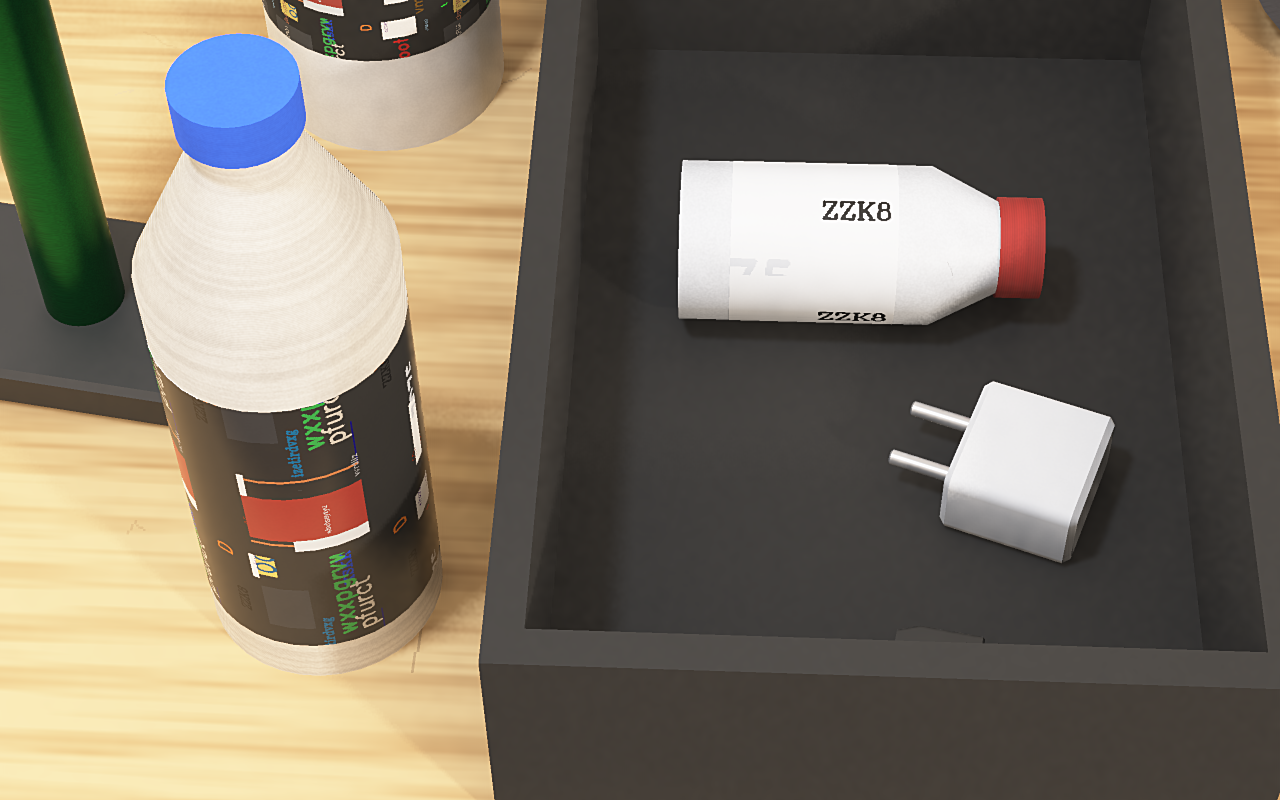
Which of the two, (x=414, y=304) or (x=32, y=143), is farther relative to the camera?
(x=414, y=304)

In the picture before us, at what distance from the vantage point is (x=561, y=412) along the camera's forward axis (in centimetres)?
72.5

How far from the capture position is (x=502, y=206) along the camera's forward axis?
2.658ft

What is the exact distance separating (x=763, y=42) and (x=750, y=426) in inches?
6.24

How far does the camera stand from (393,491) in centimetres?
65.6

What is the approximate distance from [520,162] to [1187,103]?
21.3cm

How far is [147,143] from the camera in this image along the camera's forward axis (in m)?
0.830

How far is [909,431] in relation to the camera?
2.452 feet

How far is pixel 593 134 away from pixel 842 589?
0.632ft

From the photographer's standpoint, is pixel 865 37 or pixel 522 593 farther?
pixel 865 37

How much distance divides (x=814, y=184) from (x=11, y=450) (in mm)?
249

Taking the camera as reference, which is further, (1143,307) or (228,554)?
(1143,307)

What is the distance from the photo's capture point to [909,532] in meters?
0.725

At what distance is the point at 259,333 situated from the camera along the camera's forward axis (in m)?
0.592

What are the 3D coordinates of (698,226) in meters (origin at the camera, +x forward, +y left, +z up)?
(0.740, -0.017, 0.050)

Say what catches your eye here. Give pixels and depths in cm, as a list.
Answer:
- bottle (848, 243): 73.8 cm

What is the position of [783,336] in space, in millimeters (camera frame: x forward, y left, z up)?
(771, -43, 19)

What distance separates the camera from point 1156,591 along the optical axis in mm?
711
